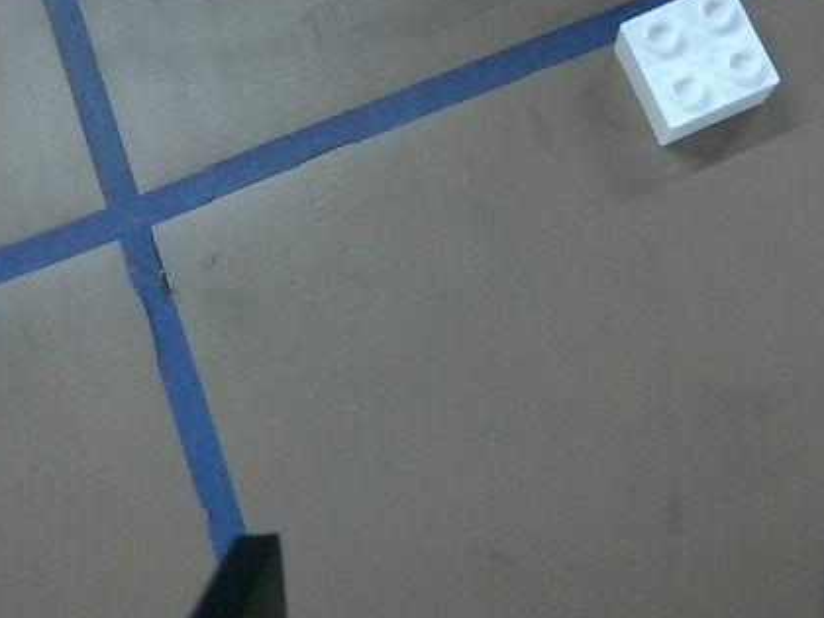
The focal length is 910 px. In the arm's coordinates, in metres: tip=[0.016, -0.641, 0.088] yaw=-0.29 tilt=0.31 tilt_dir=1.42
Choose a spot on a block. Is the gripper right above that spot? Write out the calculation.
Block: at (695, 57)
Where the gripper would land: (546, 514)
Gap right in the image ~ 0.043 m
Gap up in the image ~ 0.117 m
Image right, in the arm's axes = (cos(yaw), sin(yaw)) = (cos(-0.29), sin(-0.29)) = (0.958, -0.286)
Image up, in the arm's axes = (-sin(yaw), cos(yaw)) = (0.286, 0.958)
Move = gap right * image right + gap up * image up = 0.043 * (0.958, -0.286) + 0.117 * (0.286, 0.958) = (0.075, 0.100) m
New position = tip + move = (0.016, -0.641) + (0.075, 0.100) = (0.091, -0.541) m
Distance to move = sqrt(0.075**2 + 0.100**2) = 0.125 m
Lined up (within 0.02 m)? 0.125 >= 0.02, so no
